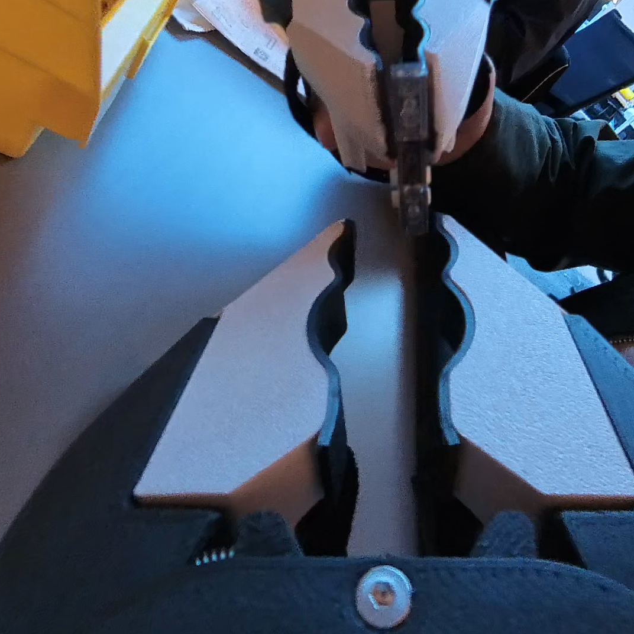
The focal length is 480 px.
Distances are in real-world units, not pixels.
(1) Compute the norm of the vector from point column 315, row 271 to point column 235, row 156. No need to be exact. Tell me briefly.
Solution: ~21 cm
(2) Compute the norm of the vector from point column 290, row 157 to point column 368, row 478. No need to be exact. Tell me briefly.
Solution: ~21 cm
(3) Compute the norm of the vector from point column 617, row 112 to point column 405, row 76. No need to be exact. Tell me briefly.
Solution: ~484 cm
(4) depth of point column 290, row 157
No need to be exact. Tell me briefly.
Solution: About 32 cm from the camera.
